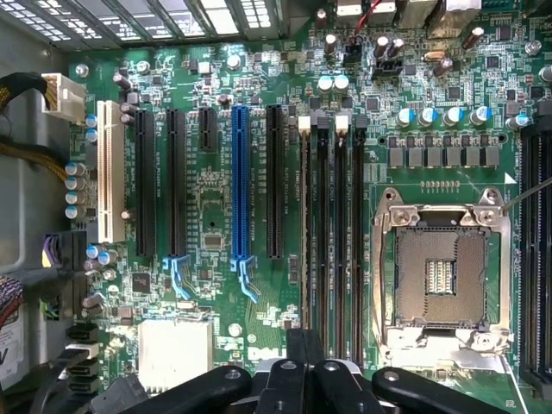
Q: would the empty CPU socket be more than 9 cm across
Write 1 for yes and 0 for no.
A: 0
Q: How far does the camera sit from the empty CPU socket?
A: I'd estimate 19.7 cm.
